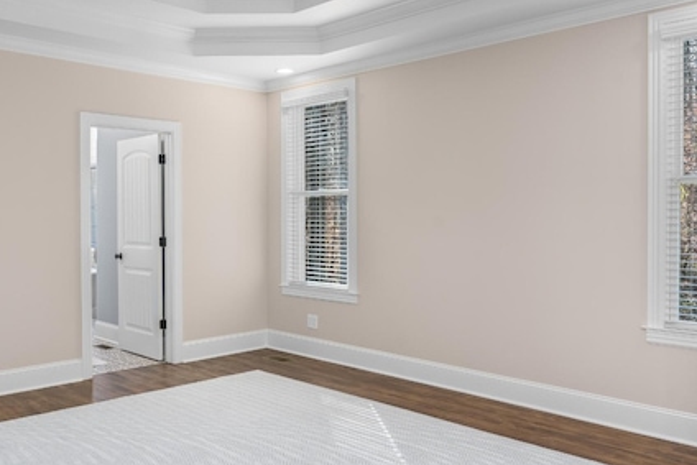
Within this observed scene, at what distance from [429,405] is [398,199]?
164cm

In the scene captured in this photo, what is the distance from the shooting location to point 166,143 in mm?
5612

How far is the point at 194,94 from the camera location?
5.73 metres

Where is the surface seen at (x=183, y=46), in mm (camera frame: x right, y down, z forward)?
(-1306, -1467, 5047)

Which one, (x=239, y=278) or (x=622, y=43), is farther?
(x=239, y=278)

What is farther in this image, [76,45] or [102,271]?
[102,271]

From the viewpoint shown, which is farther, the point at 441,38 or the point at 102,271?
the point at 102,271

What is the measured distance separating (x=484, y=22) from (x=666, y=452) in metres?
2.83

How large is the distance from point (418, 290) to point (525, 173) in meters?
1.25

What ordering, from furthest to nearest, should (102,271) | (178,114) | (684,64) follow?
(102,271)
(178,114)
(684,64)

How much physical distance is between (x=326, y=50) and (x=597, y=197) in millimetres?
2293

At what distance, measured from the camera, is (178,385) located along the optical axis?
492 cm

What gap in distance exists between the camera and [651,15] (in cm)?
396

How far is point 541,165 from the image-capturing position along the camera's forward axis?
4451 mm

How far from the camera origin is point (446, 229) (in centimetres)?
499

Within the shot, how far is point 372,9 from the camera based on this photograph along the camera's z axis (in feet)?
15.4

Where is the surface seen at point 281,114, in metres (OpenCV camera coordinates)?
(-0.64, -1.13, 6.18)

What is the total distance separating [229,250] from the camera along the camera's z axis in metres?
6.07

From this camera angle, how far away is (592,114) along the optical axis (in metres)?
4.21

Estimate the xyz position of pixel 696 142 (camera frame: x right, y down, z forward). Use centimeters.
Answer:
(194, -51, 386)

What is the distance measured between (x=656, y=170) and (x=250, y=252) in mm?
3595

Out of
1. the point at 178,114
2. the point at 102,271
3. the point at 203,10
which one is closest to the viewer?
the point at 203,10

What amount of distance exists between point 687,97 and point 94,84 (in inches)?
162
